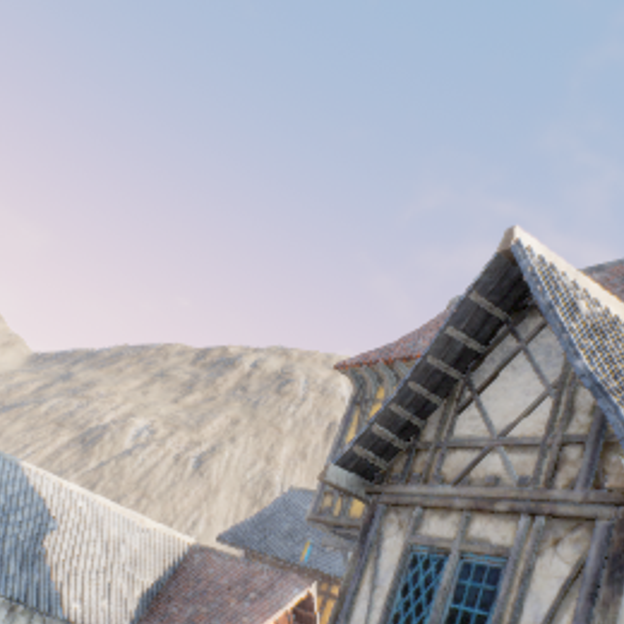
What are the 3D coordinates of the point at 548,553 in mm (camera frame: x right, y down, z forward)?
(2139, 2215, 6888)

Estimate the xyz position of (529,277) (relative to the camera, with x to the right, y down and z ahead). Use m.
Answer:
(2.30, -0.33, 8.22)

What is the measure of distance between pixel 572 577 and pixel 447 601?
1580 millimetres

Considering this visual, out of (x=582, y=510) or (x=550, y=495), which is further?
(x=550, y=495)

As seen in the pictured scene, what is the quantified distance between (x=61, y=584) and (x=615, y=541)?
15.8m

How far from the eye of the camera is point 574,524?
681 cm

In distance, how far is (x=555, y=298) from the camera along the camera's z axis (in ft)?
26.4

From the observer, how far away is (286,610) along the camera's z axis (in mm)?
19771

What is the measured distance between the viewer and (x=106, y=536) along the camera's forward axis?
20.8m

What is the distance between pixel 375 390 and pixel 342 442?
3.83 feet

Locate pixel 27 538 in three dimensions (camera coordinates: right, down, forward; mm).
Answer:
(-7079, 5710, 18663)

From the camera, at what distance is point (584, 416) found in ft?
24.4

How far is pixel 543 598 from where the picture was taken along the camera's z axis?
6.66 meters

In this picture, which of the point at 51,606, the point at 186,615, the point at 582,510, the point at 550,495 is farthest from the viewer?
the point at 186,615

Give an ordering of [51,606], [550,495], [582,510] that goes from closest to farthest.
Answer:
[582,510] < [550,495] < [51,606]

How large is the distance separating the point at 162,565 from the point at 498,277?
16222 millimetres

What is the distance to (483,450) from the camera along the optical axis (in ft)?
27.6

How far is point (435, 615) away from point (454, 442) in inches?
80.3

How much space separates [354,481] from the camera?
9.95 metres

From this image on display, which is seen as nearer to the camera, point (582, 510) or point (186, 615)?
point (582, 510)

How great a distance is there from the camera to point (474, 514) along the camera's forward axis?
7994 millimetres

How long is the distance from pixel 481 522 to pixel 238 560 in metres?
14.9
